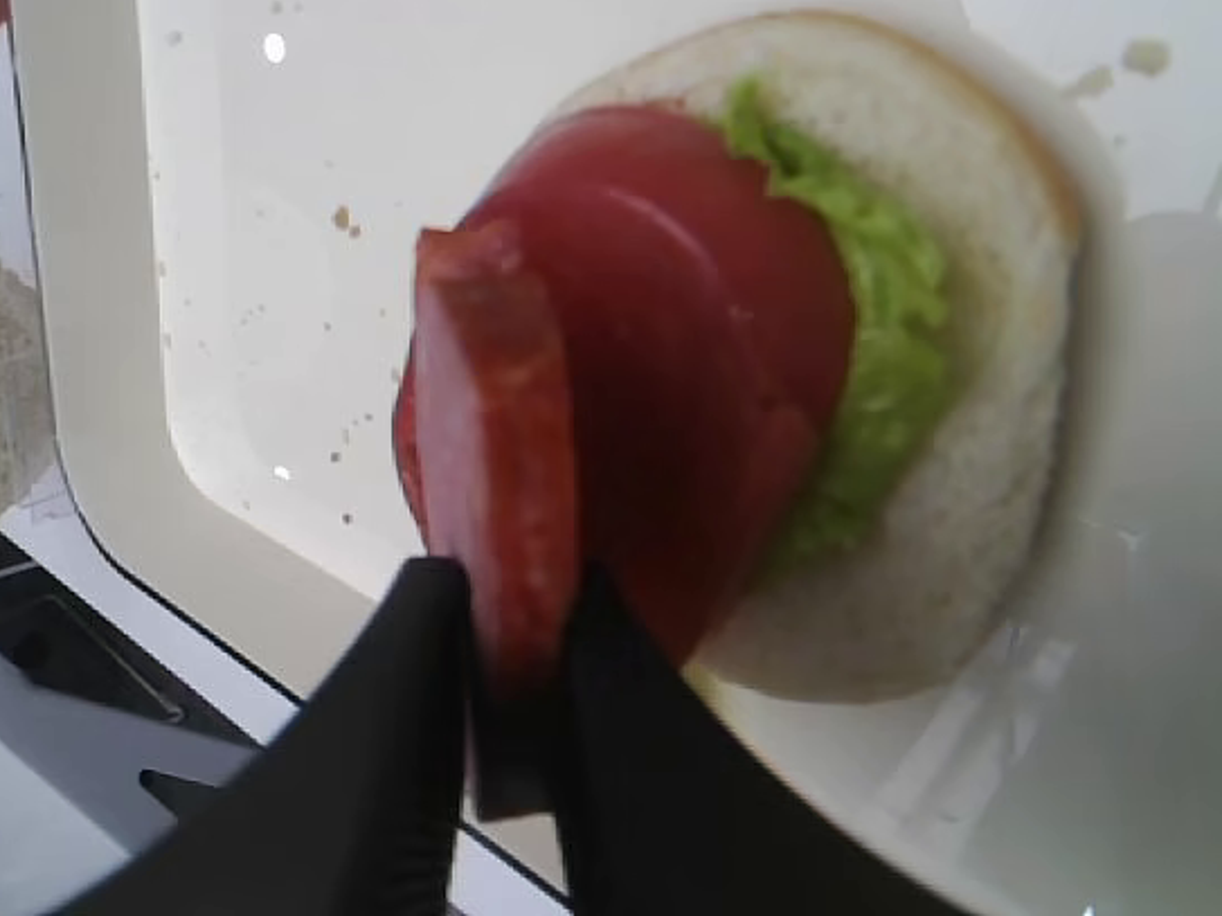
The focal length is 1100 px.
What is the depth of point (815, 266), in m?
0.121
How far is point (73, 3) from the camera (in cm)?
23.2
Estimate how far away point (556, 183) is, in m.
0.136
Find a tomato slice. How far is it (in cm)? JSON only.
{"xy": [698, 295], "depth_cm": 12.3}
